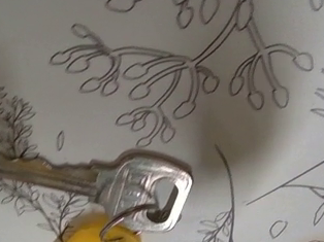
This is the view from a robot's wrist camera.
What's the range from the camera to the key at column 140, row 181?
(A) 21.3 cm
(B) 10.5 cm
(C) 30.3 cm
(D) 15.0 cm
(B)
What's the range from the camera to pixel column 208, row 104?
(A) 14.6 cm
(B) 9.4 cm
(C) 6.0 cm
(B)
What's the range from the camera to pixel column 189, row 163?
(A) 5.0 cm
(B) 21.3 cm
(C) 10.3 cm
(C)
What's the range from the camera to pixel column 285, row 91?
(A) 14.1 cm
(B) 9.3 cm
(B)
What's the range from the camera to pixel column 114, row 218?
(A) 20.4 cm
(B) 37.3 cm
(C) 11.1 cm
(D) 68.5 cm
(C)
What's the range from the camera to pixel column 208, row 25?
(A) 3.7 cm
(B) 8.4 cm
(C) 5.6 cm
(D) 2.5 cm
(B)
